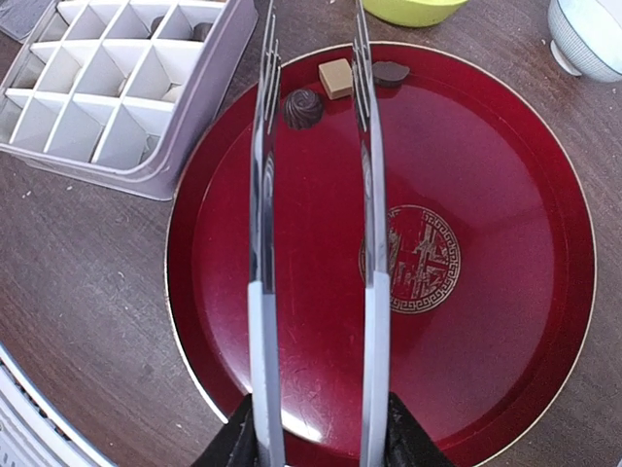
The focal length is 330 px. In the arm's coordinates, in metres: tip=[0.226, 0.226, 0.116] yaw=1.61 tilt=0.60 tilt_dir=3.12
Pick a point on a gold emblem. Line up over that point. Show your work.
Gold emblem: pixel (424, 250)
Where the gripper would land: (314, 351)
Offset right in the picture ≈ 0.072 m
Offset up in the picture ≈ 0.061 m
Picture right, in the arm's axes = (cos(yaw), sin(yaw)) = (cos(1.61), sin(1.61)) = (-0.039, 0.999)
Picture up, in the arm's axes = (-sin(yaw), cos(yaw)) = (-0.999, -0.039)
Move = offset right · picture right + offset up · picture up = 0.072 · (-0.039, 0.999) + 0.061 · (-0.999, -0.039) = (-0.064, 0.070) m
New position = tip + move = (0.226, 0.226) + (-0.064, 0.070) = (0.162, 0.296) m
Distance to move = √((-0.064)² + 0.070²) = 0.095 m
Lined up before moving (within 0.02 m)? 0.095 ≥ 0.02, so no
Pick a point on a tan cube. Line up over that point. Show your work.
Tan cube: pixel (335, 73)
Where the gripper would land: (314, 351)
Offset right in the picture ≈ 0.017 m
Offset up in the picture ≈ 0.177 m
Picture right, in the arm's axes = (cos(yaw), sin(yaw)) = (cos(1.61), sin(1.61)) = (-0.039, 0.999)
Picture up, in the arm's axes = (-sin(yaw), cos(yaw)) = (-0.999, -0.039)
Move = offset right · picture right + offset up · picture up = 0.017 · (-0.039, 0.999) + 0.177 · (-0.999, -0.039) = (-0.177, 0.010) m
New position = tip + move = (0.226, 0.226) + (-0.177, 0.010) = (0.049, 0.236) m
Distance to move = √((-0.177)² + 0.010²) = 0.177 m
Lined up before moving (within 0.02 m)? 0.177 ≥ 0.02, so no
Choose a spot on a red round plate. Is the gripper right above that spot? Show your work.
Red round plate: pixel (491, 238)
Where the gripper would land: (314, 351)
Offset right in the picture ≈ 0.125 m
Offset up in the picture ≈ 0.068 m
Picture right, in the arm's axes = (cos(yaw), sin(yaw)) = (cos(1.61), sin(1.61)) = (-0.039, 0.999)
Picture up, in the arm's axes = (-sin(yaw), cos(yaw)) = (-0.999, -0.039)
Move = offset right · picture right + offset up · picture up = 0.125 · (-0.039, 0.999) + 0.068 · (-0.999, -0.039) = (-0.073, 0.122) m
New position = tip + move = (0.226, 0.226) + (-0.073, 0.122) = (0.153, 0.348) m
Distance to move = √((-0.073)² + 0.122²) = 0.142 m
Lined up (within 0.02 m)? 0.142 ≥ 0.02, so no
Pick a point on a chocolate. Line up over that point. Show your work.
Chocolate: pixel (303, 109)
Where the gripper would land: (314, 351)
Offset right in the picture ≈ -0.004 m
Offset up in the picture ≈ 0.150 m
Picture right, in the arm's axes = (cos(yaw), sin(yaw)) = (cos(1.61), sin(1.61)) = (-0.039, 0.999)
Picture up, in the arm's axes = (-sin(yaw), cos(yaw)) = (-0.999, -0.039)
Move = offset right · picture right + offset up · picture up = -0.004 · (-0.039, 0.999) + 0.150 · (-0.999, -0.039) = (-0.150, -0.010) m
New position = tip + move = (0.226, 0.226) + (-0.150, -0.010) = (0.076, 0.216) m
Distance to move = √((-0.150)² + (-0.010)²) = 0.150 m
Lined up before moving (within 0.02 m)? 0.150 ≥ 0.02, so no
